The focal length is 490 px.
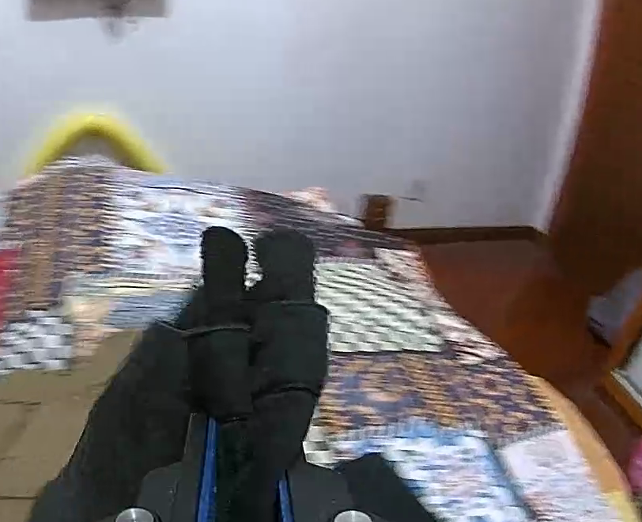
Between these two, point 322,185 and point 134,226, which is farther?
point 322,185

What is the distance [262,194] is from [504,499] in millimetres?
615

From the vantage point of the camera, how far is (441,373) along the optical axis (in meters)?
0.53

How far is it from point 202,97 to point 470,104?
3.597ft

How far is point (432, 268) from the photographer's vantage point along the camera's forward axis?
6.420ft

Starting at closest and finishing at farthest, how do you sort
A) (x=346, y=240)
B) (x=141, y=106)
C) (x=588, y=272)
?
(x=346, y=240)
(x=141, y=106)
(x=588, y=272)

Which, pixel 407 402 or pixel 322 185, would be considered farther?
pixel 322 185

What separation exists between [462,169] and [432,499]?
73.93 inches

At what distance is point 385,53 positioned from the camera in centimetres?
164.4

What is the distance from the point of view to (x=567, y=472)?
0.42m

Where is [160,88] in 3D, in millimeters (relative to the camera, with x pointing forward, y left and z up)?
(1391, 482, 547)

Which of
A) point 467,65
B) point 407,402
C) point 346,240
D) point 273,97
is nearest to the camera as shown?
point 407,402

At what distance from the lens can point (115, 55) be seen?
4.191ft

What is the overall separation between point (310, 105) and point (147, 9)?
640 mm

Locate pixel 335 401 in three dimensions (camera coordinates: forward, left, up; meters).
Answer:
(0.453, -0.016, -0.133)

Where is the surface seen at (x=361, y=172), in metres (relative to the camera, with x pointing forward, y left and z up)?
(1.860, -0.162, 0.344)

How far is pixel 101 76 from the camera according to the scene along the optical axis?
1289mm

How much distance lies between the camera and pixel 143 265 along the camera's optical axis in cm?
60.8

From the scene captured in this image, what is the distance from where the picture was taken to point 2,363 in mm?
428

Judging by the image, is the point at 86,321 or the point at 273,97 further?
the point at 273,97

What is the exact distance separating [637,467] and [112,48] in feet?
6.47

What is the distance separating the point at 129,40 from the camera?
1.27 meters

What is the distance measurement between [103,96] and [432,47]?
3.916 ft
